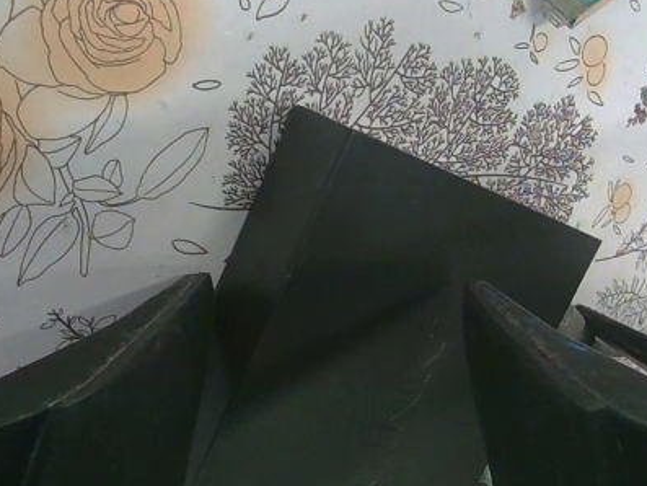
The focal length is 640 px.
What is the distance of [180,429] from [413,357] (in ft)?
0.212

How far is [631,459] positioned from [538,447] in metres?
0.030

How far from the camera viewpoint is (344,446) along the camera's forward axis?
0.164 m

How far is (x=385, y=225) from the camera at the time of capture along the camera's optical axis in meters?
0.144

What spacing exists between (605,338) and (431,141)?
100 mm

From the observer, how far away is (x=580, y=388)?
0.272 ft

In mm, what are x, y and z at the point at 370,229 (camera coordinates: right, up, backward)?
(11, 3, -142)

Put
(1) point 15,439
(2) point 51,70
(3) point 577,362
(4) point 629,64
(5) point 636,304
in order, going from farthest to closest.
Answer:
1. (5) point 636,304
2. (4) point 629,64
3. (2) point 51,70
4. (3) point 577,362
5. (1) point 15,439

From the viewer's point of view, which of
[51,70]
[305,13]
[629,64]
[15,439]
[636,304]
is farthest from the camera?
[636,304]

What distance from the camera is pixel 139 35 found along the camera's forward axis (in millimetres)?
125

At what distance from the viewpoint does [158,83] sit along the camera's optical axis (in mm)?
130

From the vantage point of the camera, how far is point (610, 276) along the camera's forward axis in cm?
24.1

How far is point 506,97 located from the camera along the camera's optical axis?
179 millimetres

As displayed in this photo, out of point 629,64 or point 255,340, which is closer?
point 255,340

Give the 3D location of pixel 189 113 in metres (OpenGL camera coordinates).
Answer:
(-0.028, 0.028, -0.136)

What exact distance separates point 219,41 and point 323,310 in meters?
0.062

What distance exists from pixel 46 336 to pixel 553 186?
15.4cm

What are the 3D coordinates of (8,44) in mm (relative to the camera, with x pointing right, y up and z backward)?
(-56, 36, -114)

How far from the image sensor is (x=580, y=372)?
89mm

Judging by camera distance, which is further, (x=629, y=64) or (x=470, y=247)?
(x=629, y=64)

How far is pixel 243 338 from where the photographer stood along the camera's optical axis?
0.467 feet

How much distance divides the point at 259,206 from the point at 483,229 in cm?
5.6

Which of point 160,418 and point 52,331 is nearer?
point 160,418
